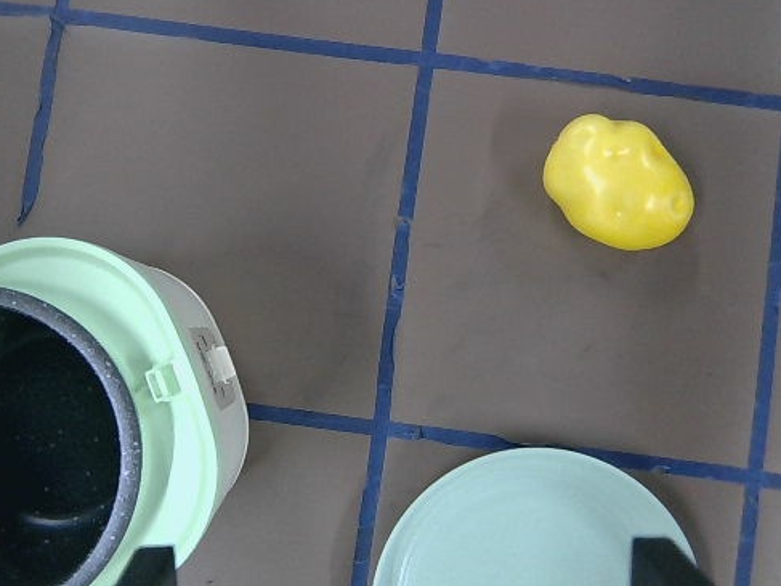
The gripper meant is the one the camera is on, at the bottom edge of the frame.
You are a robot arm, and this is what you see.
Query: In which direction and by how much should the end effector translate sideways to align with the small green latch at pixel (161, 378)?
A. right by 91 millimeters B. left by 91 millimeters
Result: B
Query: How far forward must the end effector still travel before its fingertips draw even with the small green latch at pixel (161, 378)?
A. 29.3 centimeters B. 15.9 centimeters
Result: B
